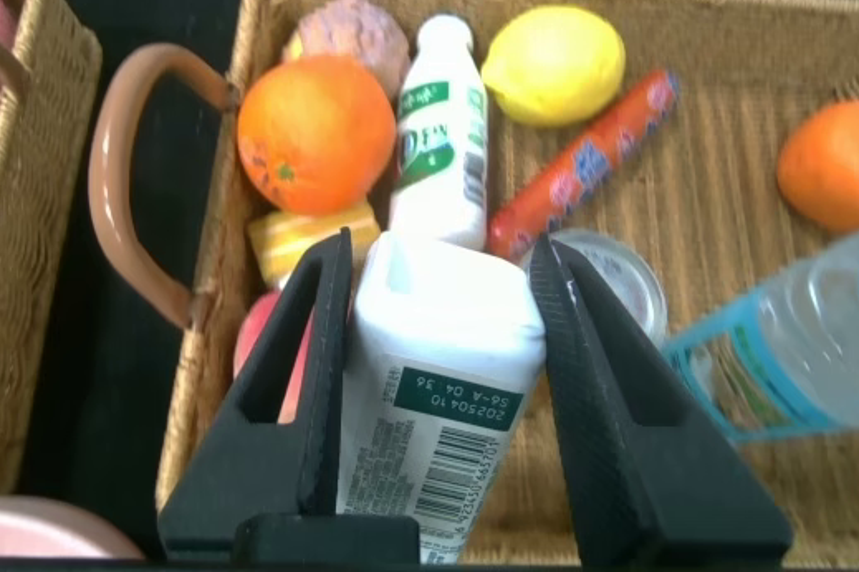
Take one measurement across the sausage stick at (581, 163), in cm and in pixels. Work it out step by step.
Physical size ≈ 2.8 cm
Edges: (567, 148), (601, 184)
Size in the image = √((601 − 567)² + (184 − 148)²) = 50 px
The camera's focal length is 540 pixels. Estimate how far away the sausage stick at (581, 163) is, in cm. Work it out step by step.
Depth = focal length × physical size / size in the image = 540 × 2.8 / 50 = 30.2 cm
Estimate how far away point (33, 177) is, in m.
0.272
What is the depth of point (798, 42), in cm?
32.4
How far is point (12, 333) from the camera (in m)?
0.259
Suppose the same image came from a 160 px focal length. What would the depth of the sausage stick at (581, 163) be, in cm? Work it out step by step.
Depth = focal length × physical size / size in the image = 160 × 2.8 / 50 = 9.0 cm
